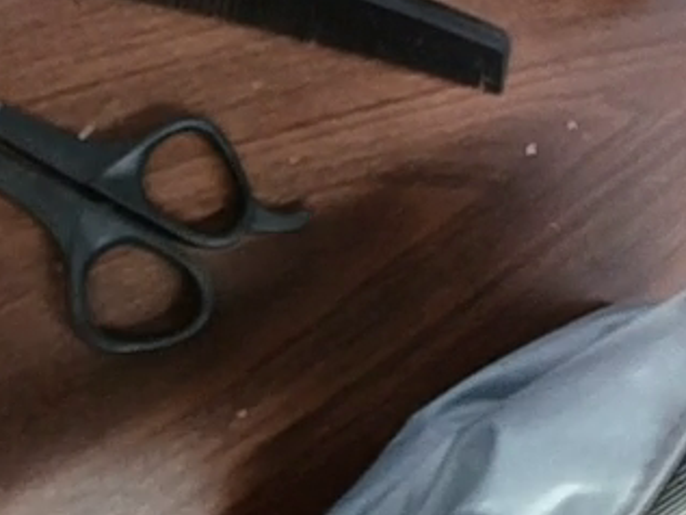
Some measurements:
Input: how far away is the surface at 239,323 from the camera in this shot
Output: 6.4 in
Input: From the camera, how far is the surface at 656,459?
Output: 5.1 in
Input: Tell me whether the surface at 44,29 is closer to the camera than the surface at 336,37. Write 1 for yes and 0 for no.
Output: 1
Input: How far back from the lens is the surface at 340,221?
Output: 7.0 in
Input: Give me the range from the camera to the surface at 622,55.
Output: 9.5 in
